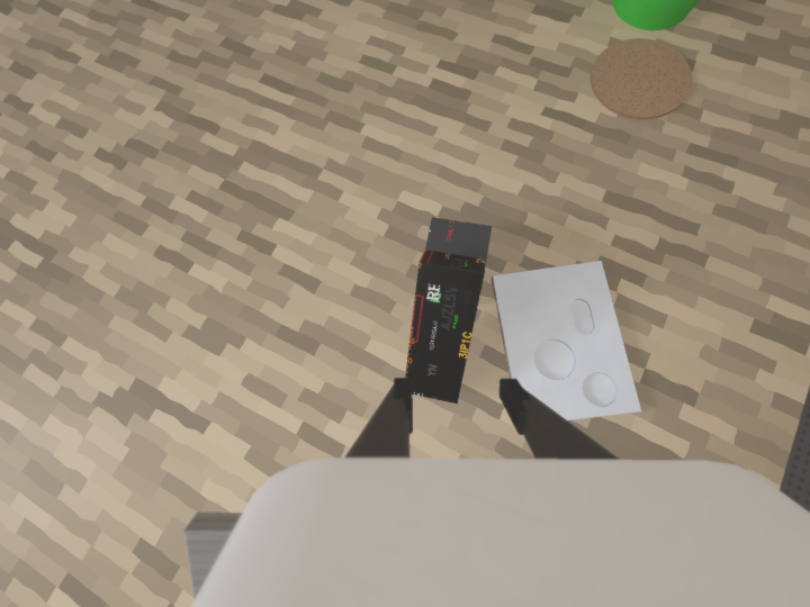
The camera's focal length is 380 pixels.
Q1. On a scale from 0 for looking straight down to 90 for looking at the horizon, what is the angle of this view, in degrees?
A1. 15

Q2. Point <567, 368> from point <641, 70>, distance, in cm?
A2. 32.5

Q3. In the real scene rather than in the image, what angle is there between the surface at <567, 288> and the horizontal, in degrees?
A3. 0

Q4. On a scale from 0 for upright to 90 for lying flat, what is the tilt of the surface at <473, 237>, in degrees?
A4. 90

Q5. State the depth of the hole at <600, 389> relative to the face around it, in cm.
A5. 0.5

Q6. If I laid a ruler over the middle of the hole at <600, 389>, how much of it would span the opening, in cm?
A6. 2.8

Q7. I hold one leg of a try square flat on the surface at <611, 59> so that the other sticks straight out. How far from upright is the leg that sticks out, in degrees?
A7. 0

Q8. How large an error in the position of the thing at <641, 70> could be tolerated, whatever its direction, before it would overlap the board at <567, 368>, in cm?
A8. 16.4

